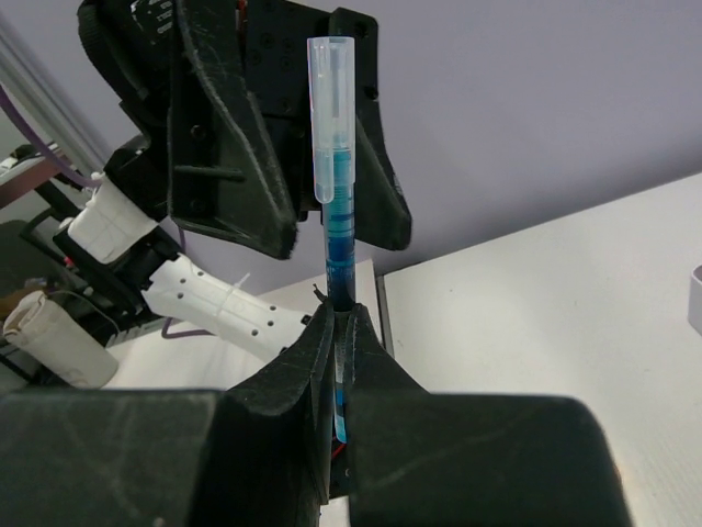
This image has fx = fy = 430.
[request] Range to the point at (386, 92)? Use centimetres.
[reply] 59.1cm.
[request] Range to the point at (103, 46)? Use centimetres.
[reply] 21.4cm.
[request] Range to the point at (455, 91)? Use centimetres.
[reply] 59.5cm.
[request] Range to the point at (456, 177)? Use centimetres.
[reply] 67.4cm.
